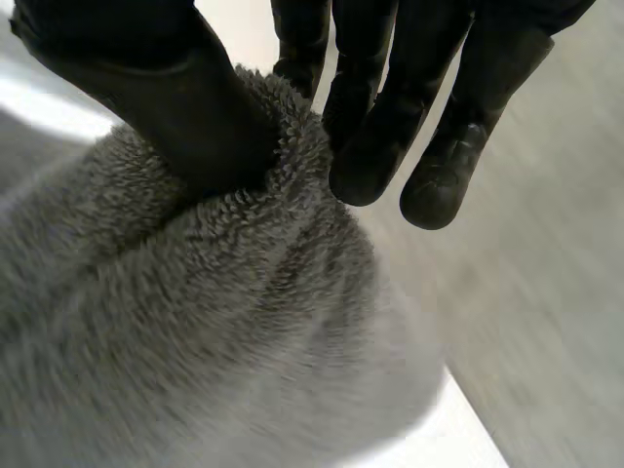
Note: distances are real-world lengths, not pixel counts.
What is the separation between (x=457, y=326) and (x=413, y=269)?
113 millimetres

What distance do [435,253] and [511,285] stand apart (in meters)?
0.122

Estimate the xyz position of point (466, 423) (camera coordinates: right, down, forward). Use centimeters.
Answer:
(21.4, 26.1, 51.6)

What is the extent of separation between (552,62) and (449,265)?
34.5cm

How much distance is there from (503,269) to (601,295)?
0.395ft

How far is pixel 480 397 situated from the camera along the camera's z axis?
22.01 inches

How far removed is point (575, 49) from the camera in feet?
1.845

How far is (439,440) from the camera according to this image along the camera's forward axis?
1.456ft

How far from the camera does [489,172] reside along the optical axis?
0.604 m

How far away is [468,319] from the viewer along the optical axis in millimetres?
587

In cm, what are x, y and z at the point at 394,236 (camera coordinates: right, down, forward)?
(15.1, 1.0, 67.8)

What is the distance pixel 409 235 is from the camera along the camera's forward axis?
2.172 feet

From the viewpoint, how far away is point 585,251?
516mm

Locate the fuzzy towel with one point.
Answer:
(195, 341)

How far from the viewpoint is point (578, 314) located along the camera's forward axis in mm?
509
